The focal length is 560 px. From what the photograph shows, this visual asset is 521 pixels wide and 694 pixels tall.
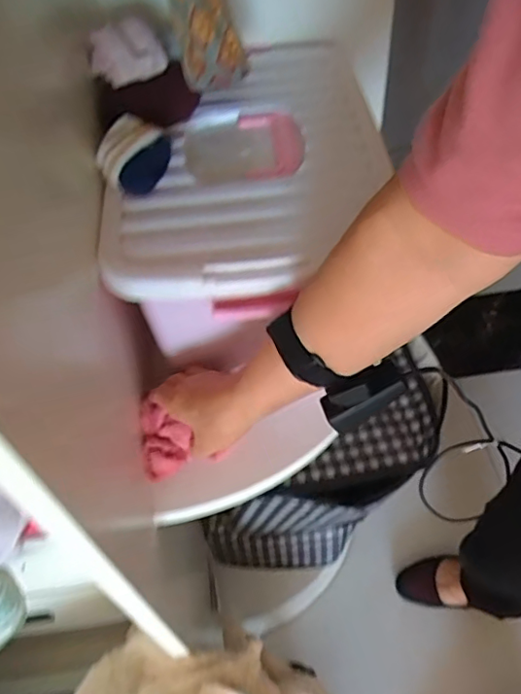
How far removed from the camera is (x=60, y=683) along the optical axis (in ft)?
3.038

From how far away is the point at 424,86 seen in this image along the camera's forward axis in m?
1.620

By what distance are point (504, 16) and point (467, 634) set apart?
1.035 m

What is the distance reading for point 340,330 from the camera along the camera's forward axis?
0.386 metres

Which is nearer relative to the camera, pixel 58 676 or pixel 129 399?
pixel 129 399

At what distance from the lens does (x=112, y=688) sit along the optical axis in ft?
2.415

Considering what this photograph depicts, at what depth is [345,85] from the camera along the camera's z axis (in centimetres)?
62.3

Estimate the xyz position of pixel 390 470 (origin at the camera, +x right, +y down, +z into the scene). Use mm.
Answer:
(167, 159, 713)

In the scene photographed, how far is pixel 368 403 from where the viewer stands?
1.457 ft

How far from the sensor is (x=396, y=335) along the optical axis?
1.271ft

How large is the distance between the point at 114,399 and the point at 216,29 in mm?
350

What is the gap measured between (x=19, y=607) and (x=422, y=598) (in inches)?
29.71

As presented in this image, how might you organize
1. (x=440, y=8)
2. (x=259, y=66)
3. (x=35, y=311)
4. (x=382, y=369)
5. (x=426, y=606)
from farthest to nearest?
(x=440, y=8)
(x=426, y=606)
(x=259, y=66)
(x=35, y=311)
(x=382, y=369)

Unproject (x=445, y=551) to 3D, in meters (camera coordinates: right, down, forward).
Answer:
(0.360, 0.398, 1.080)

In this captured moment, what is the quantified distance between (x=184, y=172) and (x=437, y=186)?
1.021 ft

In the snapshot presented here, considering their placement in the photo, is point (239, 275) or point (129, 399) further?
point (129, 399)

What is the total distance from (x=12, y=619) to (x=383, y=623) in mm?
717

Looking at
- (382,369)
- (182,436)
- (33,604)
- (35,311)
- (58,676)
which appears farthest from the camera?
(58,676)

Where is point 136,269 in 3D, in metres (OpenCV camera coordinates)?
(-0.103, -0.064, 0.461)

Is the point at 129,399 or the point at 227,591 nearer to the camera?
the point at 129,399

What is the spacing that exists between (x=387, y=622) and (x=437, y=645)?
0.094 metres

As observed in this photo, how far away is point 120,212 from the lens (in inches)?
20.03

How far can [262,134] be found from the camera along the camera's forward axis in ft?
1.912
